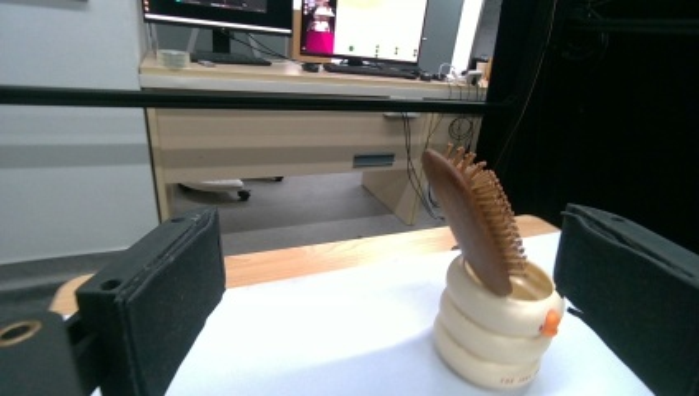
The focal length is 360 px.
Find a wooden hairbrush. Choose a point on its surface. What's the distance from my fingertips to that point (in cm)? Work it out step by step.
Where the fingertips would meet: pixel (380, 221), depth: about 11.4 cm
Wooden hairbrush: pixel (467, 187), depth: about 24.2 cm
Ahead = object depth - fingertip depth = 24.2 - 11.4 = 12.8 cm
Right of the fingertips: about 6.9 cm
Down from the fingertips: about -1.5 cm
Straight-line distance = sqrt(ahead^2 + right^2 + down^2) = sqrt(12.8^2 + 6.9^2 + (-1.5)^2) = 14.6 cm
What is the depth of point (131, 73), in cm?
113.7
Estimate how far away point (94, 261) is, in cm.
133.1
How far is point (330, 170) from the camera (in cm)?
162.5
